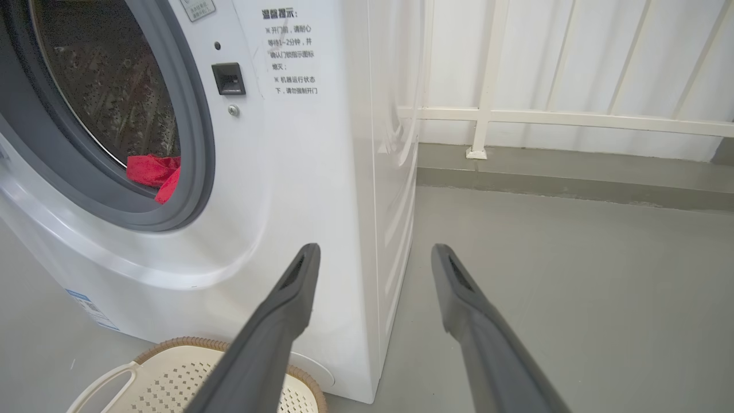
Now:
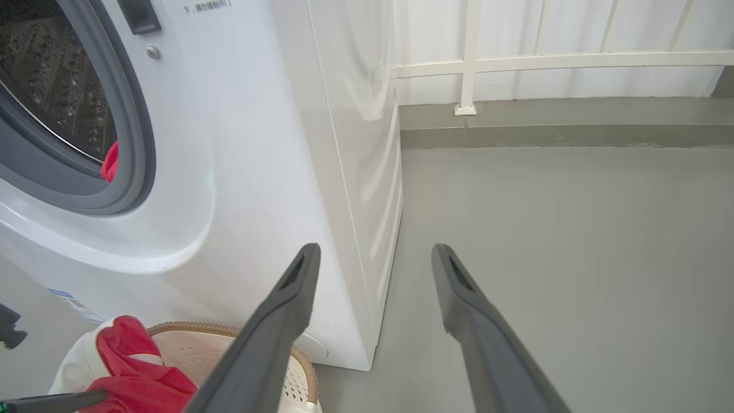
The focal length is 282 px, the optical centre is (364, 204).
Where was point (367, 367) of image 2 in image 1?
[370, 399]
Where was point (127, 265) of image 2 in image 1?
[155, 279]
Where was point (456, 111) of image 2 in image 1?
[468, 154]
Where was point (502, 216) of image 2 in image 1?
[506, 261]
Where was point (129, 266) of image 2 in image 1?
[158, 279]
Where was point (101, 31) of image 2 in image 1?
[191, 86]
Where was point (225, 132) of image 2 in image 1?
[287, 183]
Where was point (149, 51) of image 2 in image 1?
[230, 109]
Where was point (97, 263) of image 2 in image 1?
[127, 273]
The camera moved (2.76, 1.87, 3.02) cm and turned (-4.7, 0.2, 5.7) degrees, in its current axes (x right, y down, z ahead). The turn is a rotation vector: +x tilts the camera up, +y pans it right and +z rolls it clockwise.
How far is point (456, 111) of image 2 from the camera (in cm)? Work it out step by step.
Match in image 1: (468, 154)
Lens distortion: small
With the camera's turn undone = (468, 154) rotated by (4.7, -0.2, -5.7) degrees = (462, 120)
Shift in y = 120 - 111 = 9 px, too small to triangulate
Depth ~ 88.0 cm
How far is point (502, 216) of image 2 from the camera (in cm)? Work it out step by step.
Match in image 1: (506, 261)
Lens distortion: small
With the camera's turn undone = (506, 261) rotated by (4.7, -0.2, -5.7) degrees = (507, 223)
Shift in y = 223 - 216 = 7 px, too small to triangulate
Depth ~ 62.1 cm
